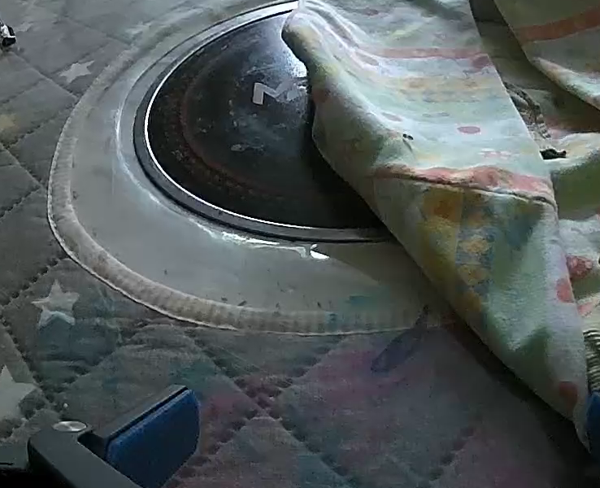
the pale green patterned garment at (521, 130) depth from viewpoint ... 23.0 cm
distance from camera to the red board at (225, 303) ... no red board visible
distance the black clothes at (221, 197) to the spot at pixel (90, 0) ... not in view
